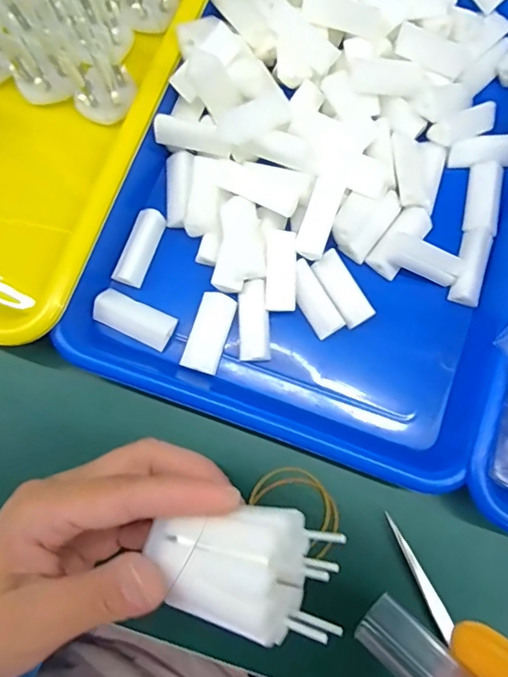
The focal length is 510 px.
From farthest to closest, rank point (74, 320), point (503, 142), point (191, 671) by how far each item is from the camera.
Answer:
1. point (191, 671)
2. point (503, 142)
3. point (74, 320)

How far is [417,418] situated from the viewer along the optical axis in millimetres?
298

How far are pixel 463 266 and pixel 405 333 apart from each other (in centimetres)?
5.3

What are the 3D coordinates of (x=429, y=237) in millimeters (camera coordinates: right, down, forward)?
(111, -64, 319)

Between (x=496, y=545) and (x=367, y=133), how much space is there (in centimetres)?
25.8

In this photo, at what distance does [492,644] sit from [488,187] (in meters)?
0.252

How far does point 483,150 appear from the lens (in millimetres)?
320

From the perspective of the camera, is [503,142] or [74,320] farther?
[503,142]

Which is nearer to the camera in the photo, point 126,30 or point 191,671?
point 126,30

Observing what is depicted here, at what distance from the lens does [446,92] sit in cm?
30.5

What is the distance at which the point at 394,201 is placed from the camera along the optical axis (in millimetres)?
306

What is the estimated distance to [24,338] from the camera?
0.909ft

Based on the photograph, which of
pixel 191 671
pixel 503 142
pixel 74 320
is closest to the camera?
pixel 74 320

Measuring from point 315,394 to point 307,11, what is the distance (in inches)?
8.98

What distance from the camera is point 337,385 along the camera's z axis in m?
0.303

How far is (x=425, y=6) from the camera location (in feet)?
1.005

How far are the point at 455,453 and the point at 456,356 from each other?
0.194 ft

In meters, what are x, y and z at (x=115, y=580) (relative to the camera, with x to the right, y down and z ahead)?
(-0.050, 0.087, 0.191)

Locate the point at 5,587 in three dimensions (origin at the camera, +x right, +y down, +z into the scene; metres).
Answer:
(-0.093, 0.093, 0.201)

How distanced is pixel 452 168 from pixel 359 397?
0.160 meters

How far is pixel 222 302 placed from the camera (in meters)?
0.303

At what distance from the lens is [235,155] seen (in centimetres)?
31.0
